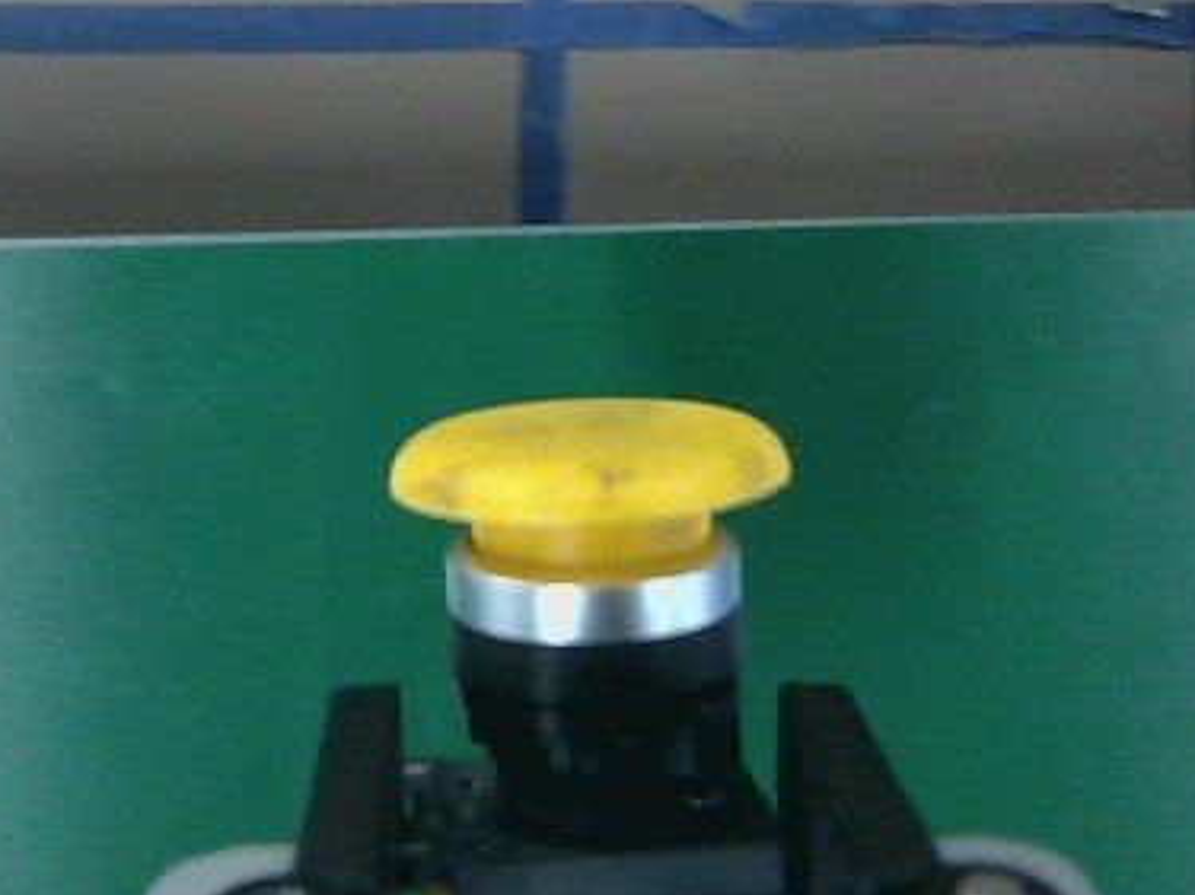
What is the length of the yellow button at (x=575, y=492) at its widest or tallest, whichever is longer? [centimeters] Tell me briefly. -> Around 4 centimetres long.
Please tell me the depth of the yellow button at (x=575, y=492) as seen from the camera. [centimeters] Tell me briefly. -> Roughly 15 centimetres from the viewpoint.
